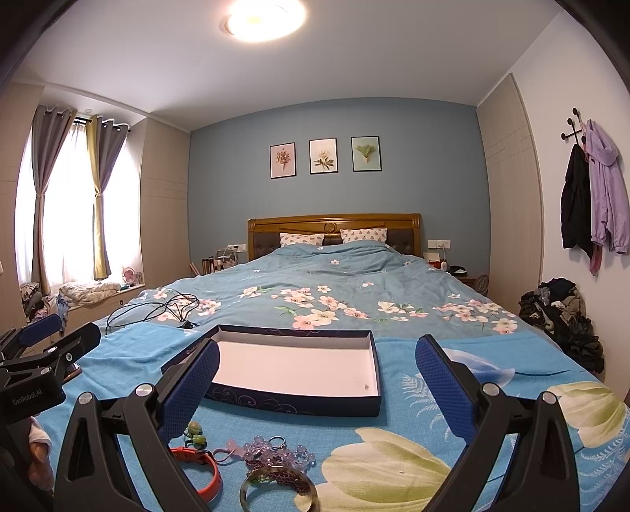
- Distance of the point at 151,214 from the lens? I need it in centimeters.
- 216.0 cm
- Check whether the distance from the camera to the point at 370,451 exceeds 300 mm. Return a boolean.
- False
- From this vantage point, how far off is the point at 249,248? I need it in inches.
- 101.8 in
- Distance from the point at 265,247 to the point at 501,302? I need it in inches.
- 100.7 in
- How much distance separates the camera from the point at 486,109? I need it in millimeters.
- 1650 mm
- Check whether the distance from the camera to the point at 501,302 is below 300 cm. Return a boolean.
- True
